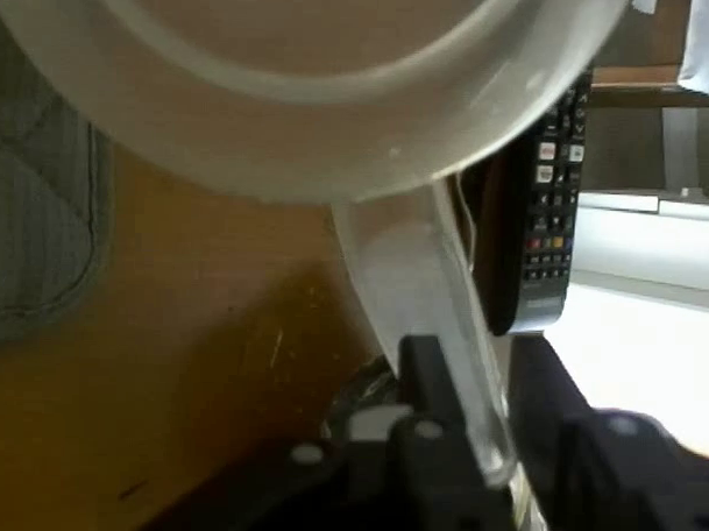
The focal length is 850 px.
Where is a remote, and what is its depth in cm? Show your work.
Pixel: (550, 221)
Edge pixels: (493, 196), (575, 207)
Size in pixels = √((575 - 493)² + (207 - 196)²) = 83 px
Actual size ≈ 4.0 cm
Distance = focal length × actual size / size in pixels = 850 × 4.0 / 83 = 41.0 cm
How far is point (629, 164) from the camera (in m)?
2.10
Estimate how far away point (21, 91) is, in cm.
24.1
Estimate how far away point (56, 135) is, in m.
0.25
